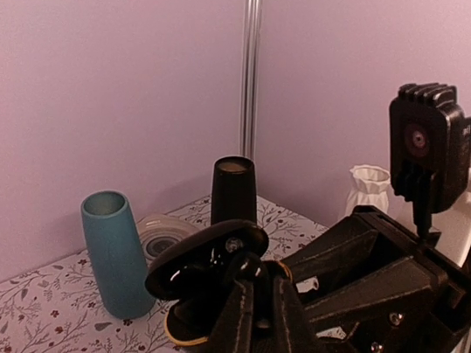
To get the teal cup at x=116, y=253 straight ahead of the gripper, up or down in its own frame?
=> Shift down.
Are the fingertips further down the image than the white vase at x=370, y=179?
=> Yes.
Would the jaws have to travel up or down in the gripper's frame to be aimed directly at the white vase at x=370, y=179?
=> Move down.
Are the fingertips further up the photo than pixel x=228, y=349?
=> Yes.
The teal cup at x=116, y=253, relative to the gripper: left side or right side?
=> Left, I think.
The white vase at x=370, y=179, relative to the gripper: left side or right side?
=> Right, I think.
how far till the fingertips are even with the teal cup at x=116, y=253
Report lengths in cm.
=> About 19.5 cm, forward only.
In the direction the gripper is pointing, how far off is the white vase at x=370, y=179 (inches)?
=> Around 13.3 in to go.
